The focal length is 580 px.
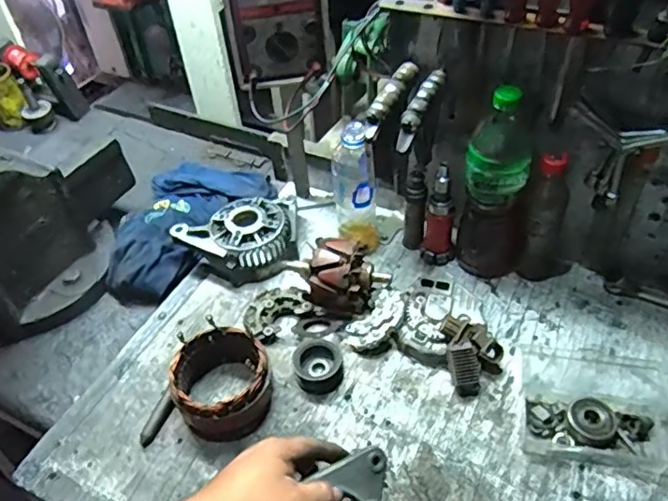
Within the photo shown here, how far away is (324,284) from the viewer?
2.441 feet

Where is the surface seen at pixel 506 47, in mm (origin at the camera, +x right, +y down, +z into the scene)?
(185, -219, 623)

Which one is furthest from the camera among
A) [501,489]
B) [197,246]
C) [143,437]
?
[197,246]

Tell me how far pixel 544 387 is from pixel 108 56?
1.635 meters

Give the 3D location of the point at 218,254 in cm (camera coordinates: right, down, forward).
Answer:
(-16.2, 0.6, 81.5)

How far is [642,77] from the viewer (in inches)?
23.57

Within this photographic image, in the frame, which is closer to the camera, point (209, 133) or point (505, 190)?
point (505, 190)

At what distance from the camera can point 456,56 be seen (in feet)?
2.186

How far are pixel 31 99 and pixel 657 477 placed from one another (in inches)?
48.72

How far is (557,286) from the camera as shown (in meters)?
0.791

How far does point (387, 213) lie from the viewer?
916 mm

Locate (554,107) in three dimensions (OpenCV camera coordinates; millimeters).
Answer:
(245, -159, 643)

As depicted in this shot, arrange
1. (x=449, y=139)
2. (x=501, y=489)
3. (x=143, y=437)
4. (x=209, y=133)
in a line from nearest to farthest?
(x=501, y=489), (x=143, y=437), (x=449, y=139), (x=209, y=133)

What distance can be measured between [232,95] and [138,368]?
67.0cm

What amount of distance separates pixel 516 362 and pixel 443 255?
0.189 meters

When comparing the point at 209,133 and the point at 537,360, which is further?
the point at 209,133

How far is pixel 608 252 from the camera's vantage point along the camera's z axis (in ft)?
2.510

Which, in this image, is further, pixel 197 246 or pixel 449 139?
pixel 197 246

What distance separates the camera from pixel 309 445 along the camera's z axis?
0.532 meters

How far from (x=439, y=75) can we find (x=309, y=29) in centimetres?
17.1

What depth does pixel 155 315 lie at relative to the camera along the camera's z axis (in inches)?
32.62

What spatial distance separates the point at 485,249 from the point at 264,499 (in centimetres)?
45.9

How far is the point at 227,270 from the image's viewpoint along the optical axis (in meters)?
0.819
